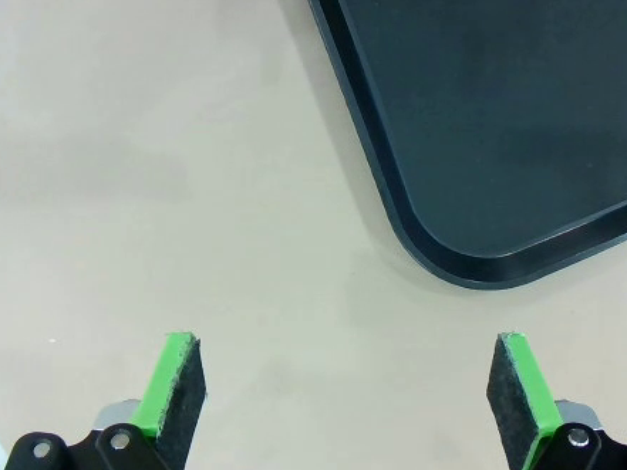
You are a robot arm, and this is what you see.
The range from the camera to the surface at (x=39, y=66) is 0.240m.
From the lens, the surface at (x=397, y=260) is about 0.263m away.
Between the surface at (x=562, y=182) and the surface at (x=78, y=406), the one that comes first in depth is the surface at (x=562, y=182).
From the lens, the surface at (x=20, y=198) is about 0.257m away.
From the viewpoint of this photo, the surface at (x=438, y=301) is 0.269m away.
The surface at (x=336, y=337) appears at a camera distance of 0.274m.
